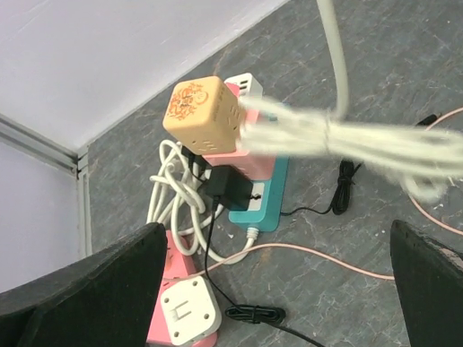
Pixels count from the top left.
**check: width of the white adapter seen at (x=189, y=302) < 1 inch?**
nope

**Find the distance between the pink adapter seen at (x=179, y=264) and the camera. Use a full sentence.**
From the viewpoint of this photo, the pink adapter seen at (x=179, y=264) is 17.9 inches away.

